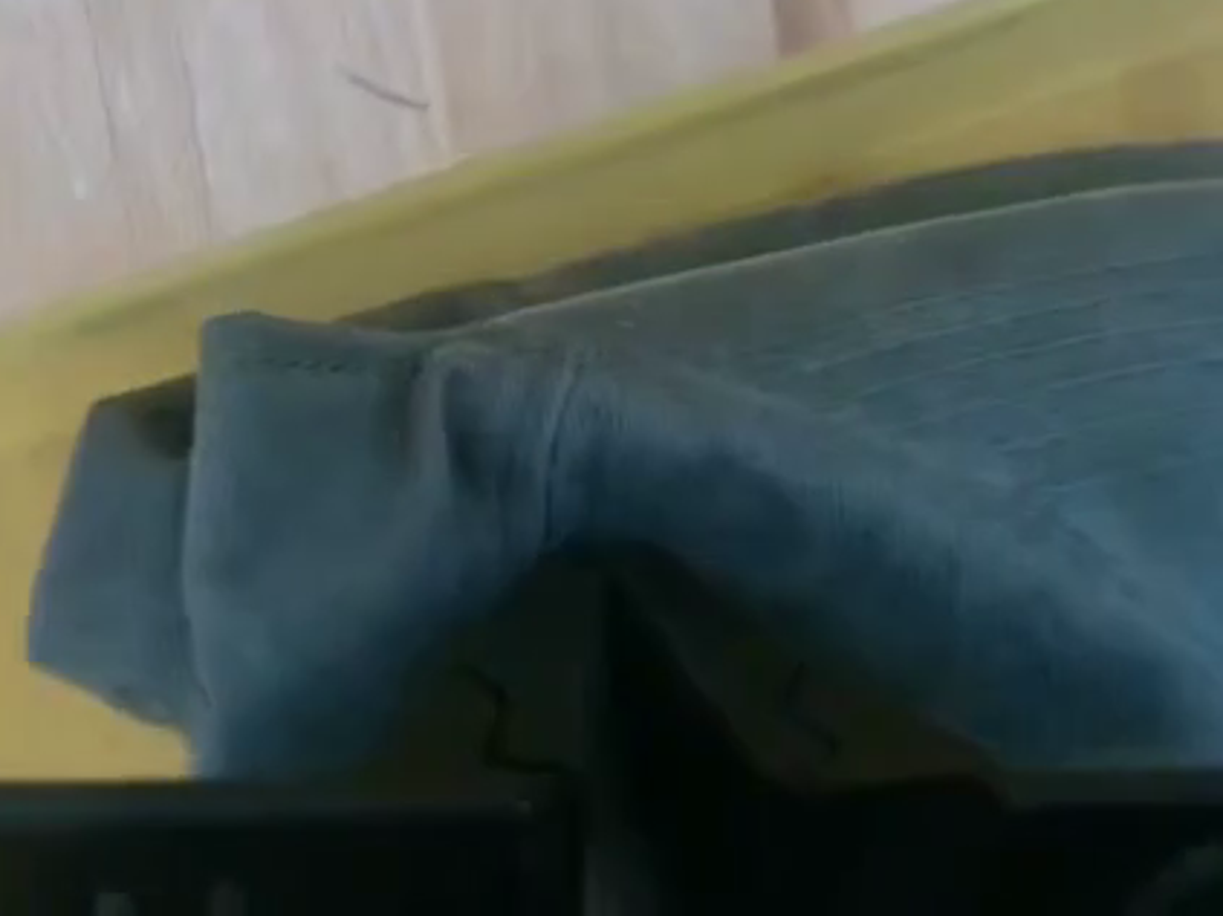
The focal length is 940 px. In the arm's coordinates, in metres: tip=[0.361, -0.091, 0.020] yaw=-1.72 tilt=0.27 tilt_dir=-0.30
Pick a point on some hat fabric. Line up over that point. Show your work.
Hat fabric: at (782, 455)
Going straight down, the gripper lands at: (560, 520)
Offset right in the image: about 0.020 m
Offset up in the image: about 0.014 m
Image right, in the arm's axes = (cos(yaw), sin(yaw)) = (cos(-1.72), sin(-1.72)) = (-0.149, -0.989)
Image up, in the arm's axes = (-sin(yaw), cos(yaw)) = (0.989, -0.149)
Move = offset right * image right + offset up * image up = 0.020 * (-0.149, -0.989) + 0.014 * (0.989, -0.149) = (0.011, -0.022) m
Target = tip + move = (0.361, -0.091) + (0.011, -0.022) = (0.372, -0.113) m
Length of the move = sqrt(0.011^2 + (-0.022)^2) = 0.025 m
Lined up before the move (within 0.02 m)? 0.025 >= 0.02, so no
